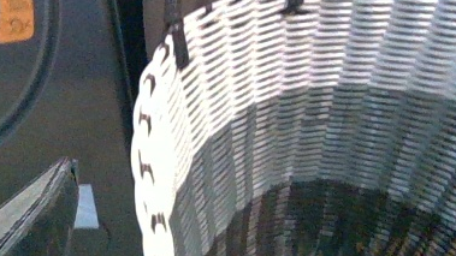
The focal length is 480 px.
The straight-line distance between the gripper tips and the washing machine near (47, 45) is 31.7 centimetres.
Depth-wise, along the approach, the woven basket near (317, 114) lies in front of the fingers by 23.9 centimetres.
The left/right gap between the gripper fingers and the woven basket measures 6.8 centimetres to the right.
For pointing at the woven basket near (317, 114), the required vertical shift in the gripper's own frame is down.
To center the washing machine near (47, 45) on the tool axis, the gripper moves 14.8 centimetres to the left and 11.2 centimetres down.
